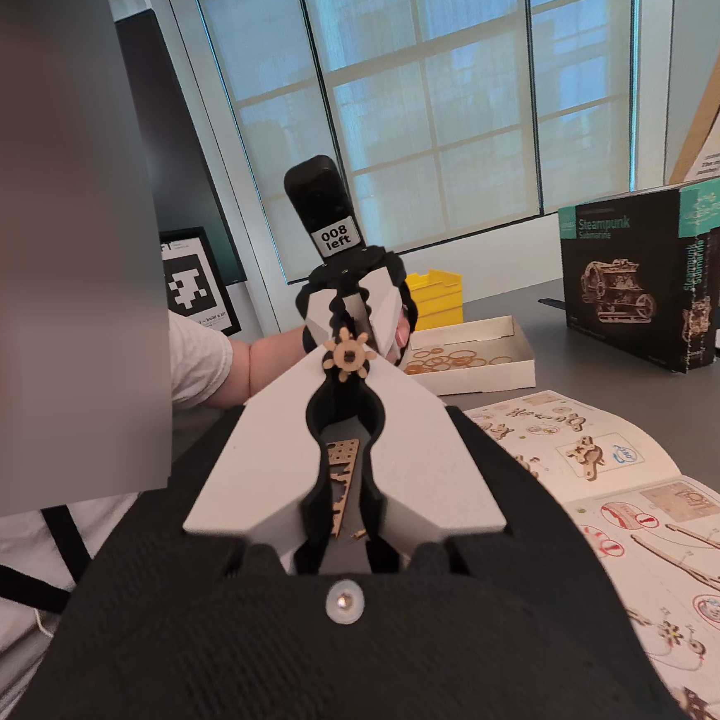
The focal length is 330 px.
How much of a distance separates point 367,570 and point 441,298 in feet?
1.500

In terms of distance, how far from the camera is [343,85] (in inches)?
102.38

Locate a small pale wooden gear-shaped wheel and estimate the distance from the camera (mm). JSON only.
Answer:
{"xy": [346, 356], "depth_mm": 116}

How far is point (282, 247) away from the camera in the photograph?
2.939 metres

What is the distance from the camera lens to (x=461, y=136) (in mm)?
2719

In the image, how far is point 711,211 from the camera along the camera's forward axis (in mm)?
294

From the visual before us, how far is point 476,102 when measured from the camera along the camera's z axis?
2655 millimetres

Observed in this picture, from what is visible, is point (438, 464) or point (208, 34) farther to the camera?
point (208, 34)

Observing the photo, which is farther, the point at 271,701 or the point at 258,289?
the point at 258,289

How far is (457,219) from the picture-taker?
9.540ft

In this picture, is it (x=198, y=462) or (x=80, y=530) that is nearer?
(x=198, y=462)

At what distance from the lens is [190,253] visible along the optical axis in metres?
0.909

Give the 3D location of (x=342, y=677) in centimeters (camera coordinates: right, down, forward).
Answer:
(-0.2, 4.1, 4.2)

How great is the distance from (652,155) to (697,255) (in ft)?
11.421

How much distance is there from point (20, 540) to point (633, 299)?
0.604 meters

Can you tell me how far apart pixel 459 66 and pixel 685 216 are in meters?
3.119

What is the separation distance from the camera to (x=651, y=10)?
2454 millimetres

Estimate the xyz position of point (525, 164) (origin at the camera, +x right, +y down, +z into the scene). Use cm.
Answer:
(133.0, -157.8, 278.8)
